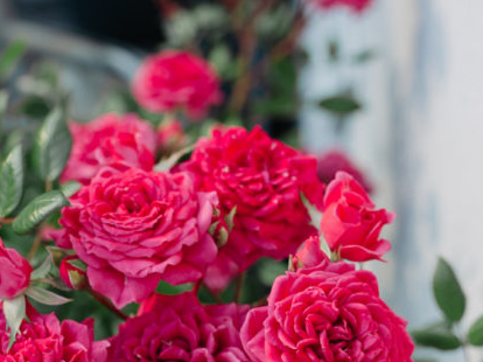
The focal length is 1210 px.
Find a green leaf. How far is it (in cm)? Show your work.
Location: (8, 183)
Opposite edges: (1, 218), (18, 144)
Apparent span = sqrt((18 - 1)**2 + (218 - 144)**2) = 76 px
Actual span ~ 3.0 cm
Distance = focal length * actual span / apparent span = 1210 * 3.0 / 76 = 47.8 cm
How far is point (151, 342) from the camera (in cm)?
43.3
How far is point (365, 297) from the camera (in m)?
0.413
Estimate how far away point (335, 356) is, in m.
0.405
